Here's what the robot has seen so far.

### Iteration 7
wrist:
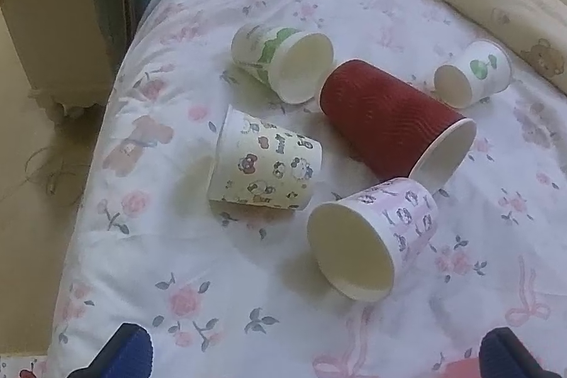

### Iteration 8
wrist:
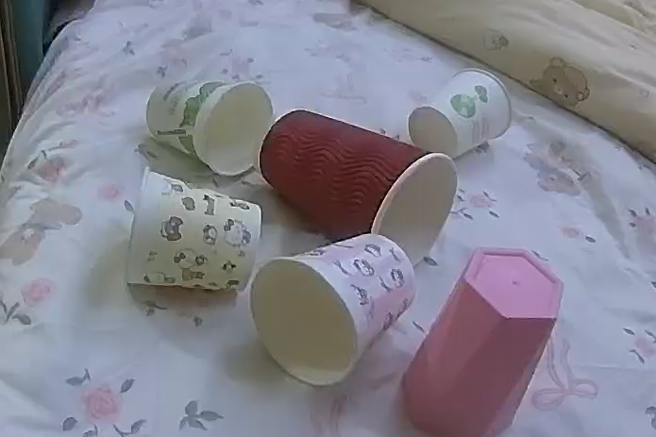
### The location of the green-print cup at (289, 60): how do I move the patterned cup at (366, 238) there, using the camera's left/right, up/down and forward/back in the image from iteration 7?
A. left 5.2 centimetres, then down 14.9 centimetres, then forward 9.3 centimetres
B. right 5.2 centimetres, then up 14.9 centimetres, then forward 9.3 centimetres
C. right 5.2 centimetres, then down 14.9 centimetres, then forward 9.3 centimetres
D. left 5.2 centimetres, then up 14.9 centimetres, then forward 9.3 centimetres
D

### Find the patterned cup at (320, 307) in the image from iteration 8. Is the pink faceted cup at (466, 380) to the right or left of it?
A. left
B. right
B

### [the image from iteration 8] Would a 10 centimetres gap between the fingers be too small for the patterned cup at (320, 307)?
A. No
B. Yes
A

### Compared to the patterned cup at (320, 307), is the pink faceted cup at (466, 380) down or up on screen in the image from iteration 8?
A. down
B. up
A

